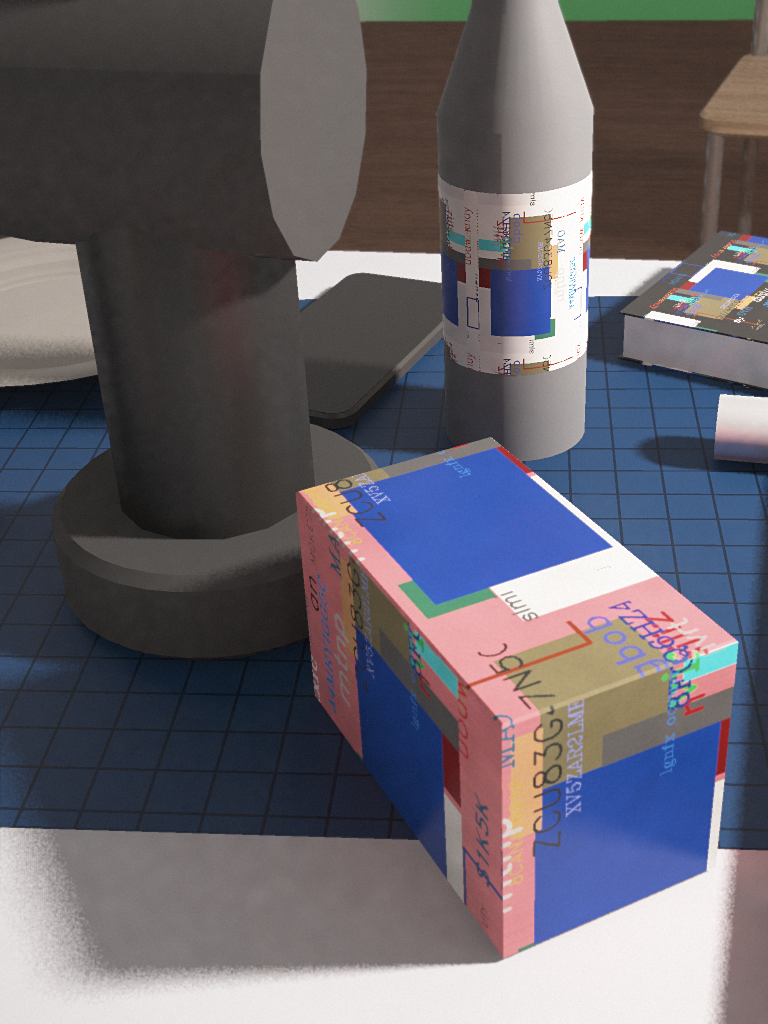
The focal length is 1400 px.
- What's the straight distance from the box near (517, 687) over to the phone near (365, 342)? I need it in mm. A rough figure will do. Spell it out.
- Three hundred sixty-four millimetres
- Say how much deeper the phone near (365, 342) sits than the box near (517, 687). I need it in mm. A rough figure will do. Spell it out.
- Three hundred forty millimetres
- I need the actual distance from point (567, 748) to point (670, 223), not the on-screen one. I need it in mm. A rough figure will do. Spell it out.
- Two thousand nine hundred three millimetres
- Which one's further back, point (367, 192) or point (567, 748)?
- Point (367, 192)
